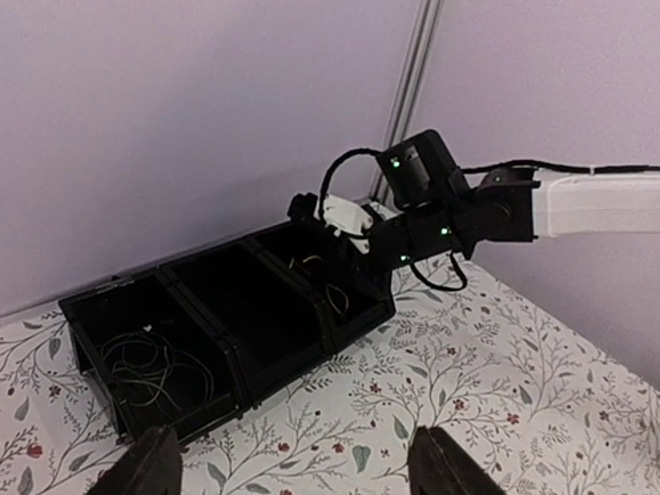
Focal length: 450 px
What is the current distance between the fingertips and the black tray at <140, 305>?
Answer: Distance is 426 mm.
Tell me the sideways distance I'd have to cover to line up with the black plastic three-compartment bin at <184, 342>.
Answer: For the black plastic three-compartment bin at <184, 342>: 123 mm to the left.
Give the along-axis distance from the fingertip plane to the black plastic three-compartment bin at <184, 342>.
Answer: Looks like 313 mm.
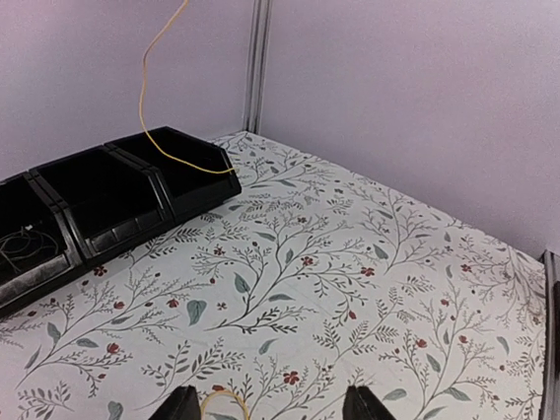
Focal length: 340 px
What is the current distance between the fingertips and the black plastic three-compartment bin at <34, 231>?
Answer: Distance is 427 mm.
